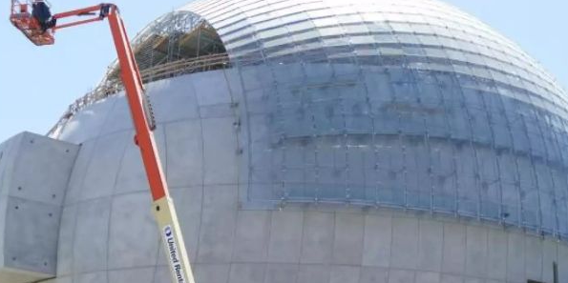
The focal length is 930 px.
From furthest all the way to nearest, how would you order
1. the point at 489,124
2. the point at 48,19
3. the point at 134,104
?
1. the point at 489,124
2. the point at 48,19
3. the point at 134,104

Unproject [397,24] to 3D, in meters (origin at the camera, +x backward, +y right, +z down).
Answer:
(-36.81, 4.49, -4.64)

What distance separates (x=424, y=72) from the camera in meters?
35.2

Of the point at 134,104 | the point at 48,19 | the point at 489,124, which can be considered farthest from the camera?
the point at 489,124

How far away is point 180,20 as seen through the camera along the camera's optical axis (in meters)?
38.4

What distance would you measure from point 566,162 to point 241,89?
14.0 meters

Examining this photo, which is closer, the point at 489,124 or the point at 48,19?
the point at 48,19

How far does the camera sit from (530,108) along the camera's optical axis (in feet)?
123

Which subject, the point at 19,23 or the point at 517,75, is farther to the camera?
the point at 517,75

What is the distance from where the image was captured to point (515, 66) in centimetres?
3896

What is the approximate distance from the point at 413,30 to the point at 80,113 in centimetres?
1346

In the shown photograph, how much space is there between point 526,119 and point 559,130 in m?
2.42

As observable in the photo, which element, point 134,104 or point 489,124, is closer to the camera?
point 134,104

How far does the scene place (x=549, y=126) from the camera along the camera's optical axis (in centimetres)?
3776

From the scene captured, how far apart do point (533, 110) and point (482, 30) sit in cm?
469

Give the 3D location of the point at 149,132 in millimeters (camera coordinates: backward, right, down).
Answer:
(-23174, -3297, -208)

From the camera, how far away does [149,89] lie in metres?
34.9

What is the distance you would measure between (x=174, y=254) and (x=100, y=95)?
16.6m

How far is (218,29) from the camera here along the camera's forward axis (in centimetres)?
3571

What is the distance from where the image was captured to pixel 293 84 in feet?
109

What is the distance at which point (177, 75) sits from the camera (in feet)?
116

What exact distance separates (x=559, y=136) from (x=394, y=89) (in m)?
8.49

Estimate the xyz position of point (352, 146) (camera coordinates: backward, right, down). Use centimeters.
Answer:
(-3252, 240, 16)
